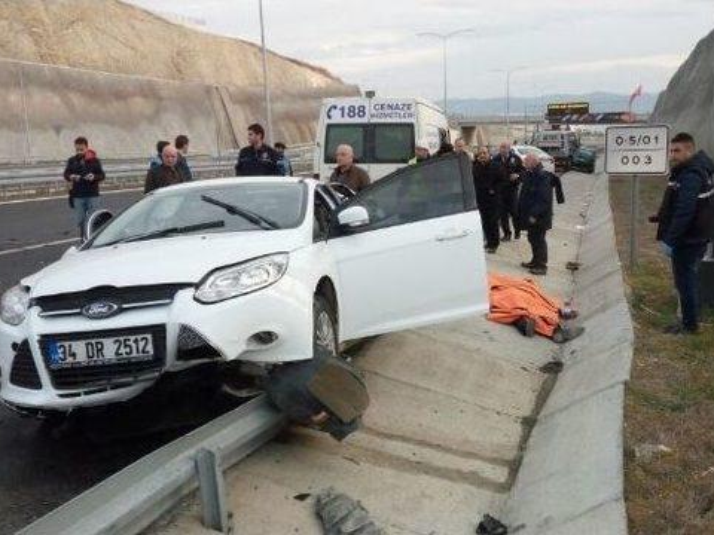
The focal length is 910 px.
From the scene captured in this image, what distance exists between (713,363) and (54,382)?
5197 mm

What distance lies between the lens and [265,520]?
15.3ft

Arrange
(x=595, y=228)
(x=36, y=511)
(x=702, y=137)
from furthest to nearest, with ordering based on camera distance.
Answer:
(x=702, y=137) → (x=595, y=228) → (x=36, y=511)

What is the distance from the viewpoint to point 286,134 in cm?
6538

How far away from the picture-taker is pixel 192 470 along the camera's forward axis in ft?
14.5

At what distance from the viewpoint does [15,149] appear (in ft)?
134

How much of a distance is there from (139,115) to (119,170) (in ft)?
68.0

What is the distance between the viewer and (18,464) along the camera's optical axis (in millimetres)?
5242

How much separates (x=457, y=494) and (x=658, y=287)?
6.41m

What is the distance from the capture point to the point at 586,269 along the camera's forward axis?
45.2 feet

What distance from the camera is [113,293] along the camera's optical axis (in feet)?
15.9

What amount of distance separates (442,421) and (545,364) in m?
2.20

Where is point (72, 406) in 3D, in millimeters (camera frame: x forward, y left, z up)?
(4815, 1508, -736)

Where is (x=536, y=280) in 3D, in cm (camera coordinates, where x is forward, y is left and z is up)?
(1260, -250, -18)

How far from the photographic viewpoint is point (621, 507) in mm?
4520

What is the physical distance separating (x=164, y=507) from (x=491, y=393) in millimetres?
3752

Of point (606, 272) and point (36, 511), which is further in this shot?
point (606, 272)

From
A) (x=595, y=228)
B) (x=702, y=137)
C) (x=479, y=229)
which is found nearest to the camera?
(x=479, y=229)

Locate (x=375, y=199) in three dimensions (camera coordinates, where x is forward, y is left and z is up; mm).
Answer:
(6542, -135, 489)

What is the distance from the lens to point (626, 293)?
1005cm

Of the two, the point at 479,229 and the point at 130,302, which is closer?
the point at 130,302

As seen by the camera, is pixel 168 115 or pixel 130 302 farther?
pixel 168 115

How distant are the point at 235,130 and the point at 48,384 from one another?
5679cm
